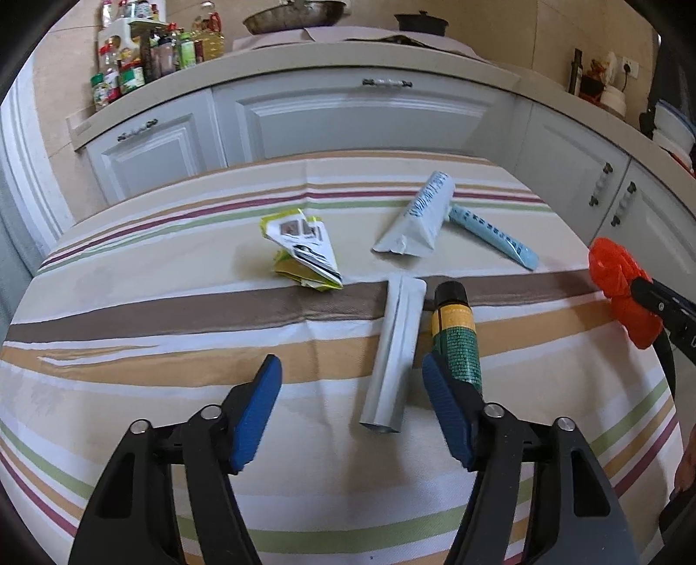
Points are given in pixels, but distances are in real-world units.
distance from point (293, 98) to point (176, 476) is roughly 64.6 centimetres
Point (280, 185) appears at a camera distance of 26.1 centimetres.
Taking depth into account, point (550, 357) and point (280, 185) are 28.5 centimetres apart.
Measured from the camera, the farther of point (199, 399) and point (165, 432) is point (199, 399).
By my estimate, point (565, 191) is 48.1 centimetres from the camera.
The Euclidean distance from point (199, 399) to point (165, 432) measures 5.3 centimetres.
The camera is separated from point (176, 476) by 8.6 centimetres.
